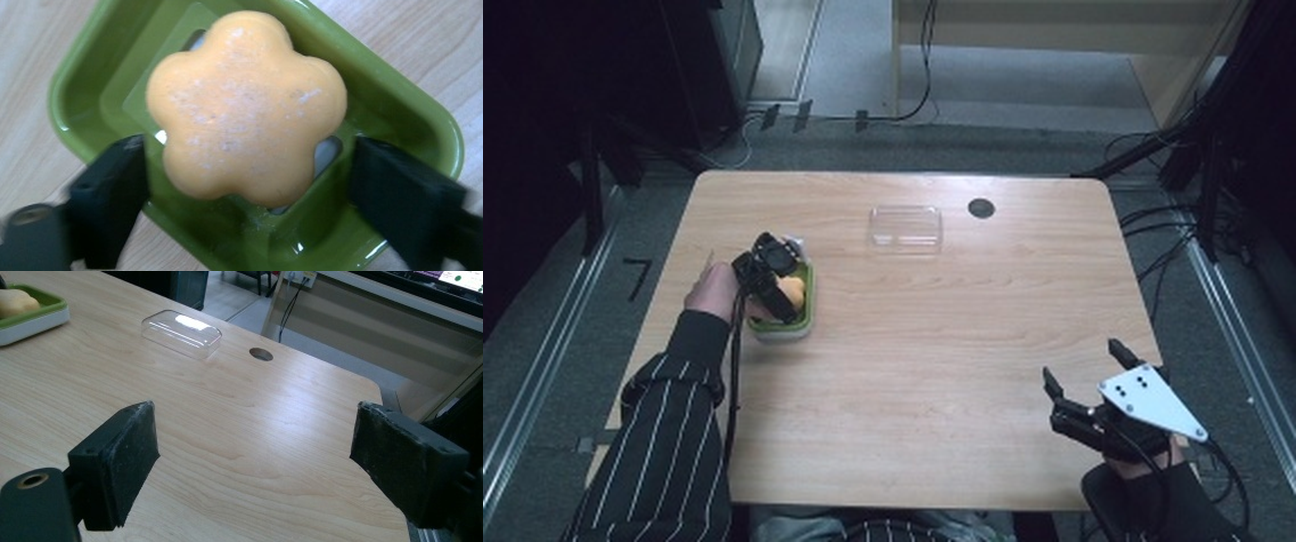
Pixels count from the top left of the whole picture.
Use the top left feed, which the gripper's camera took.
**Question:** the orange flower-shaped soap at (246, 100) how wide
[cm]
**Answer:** Roughly 5.6 centimetres

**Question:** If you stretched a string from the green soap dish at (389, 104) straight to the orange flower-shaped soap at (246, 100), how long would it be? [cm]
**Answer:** Roughly 4.9 centimetres

